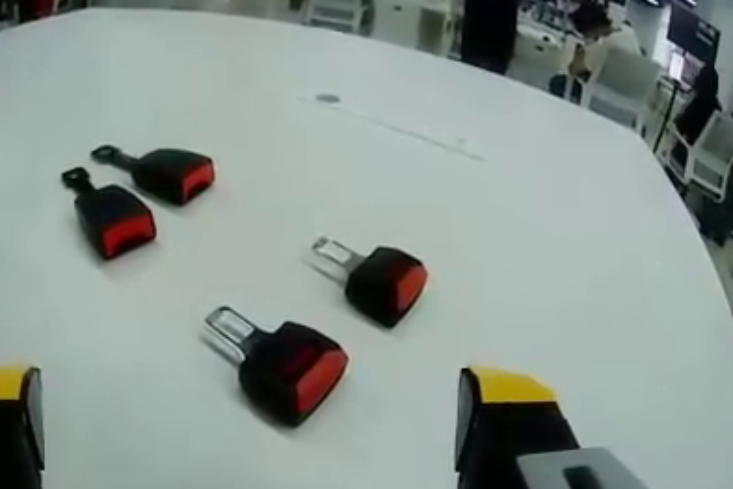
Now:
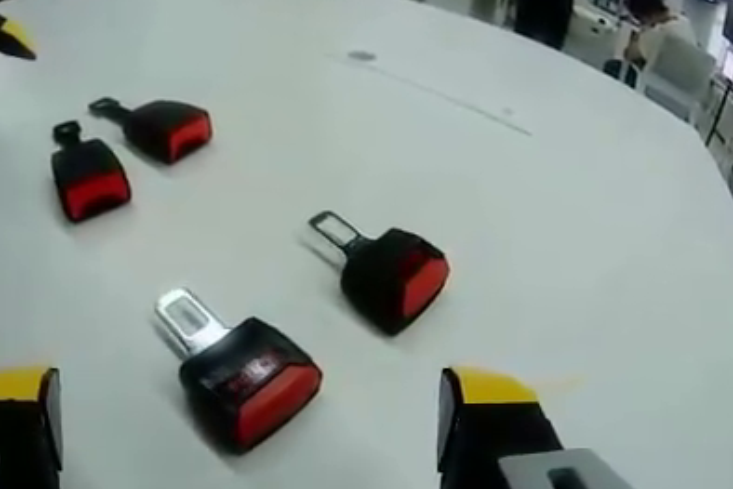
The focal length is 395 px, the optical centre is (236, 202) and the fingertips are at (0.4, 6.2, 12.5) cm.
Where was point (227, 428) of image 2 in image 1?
[284, 406]
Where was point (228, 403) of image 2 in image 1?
[284, 386]
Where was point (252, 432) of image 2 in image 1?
[306, 405]
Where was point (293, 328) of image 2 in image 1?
[313, 328]
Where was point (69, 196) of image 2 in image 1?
[104, 237]
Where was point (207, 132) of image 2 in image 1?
[211, 176]
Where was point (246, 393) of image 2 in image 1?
[299, 374]
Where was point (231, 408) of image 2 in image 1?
[288, 388]
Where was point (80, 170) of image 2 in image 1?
[107, 213]
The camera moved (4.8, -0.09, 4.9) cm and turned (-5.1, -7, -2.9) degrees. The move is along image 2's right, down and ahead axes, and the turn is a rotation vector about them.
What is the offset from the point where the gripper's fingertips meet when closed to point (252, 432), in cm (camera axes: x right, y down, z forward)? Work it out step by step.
Match in image 1: (306, 405)
Lens distortion: too large to triangulate
Depth by eye ≈ 14.0 cm
Right of the camera ≈ 0.6 cm
Down from the camera ≈ 9.3 cm
Offset = (right, down, depth) − fingertips = (0.6, 9.3, 14.0) − (0.4, 6.2, 12.5) = (0.2, 3.1, 1.5) cm
Between the fingers? no
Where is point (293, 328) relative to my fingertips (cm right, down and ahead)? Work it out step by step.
Match in image 1: (313, 328)
Lens distortion: small
Without the rotation = (313, 328) rotated by (5.1, 7, 2.9) degrees = (356, 298)
Parallax in x = 356 − 293 = 63 px
Pixels from centre = 356 − 236 = 120 px
Depth = (focal length × move right − pixels from centre × move ahead) / parallax = (395 × 4.8 − 120 × 4.9) / 63 = (1896 − 588) / 63 = 1308 / 63 = 20.8 cm
Right of the camera ≈ 3.1 cm
Down from the camera ≈ 6.9 cm
Offset = (right, down, depth) − fingertips = (3.1, 6.9, 20.8) − (0.4, 6.2, 12.5) = (2.7, 0.7, 8.3) cm
Between the fingers? no
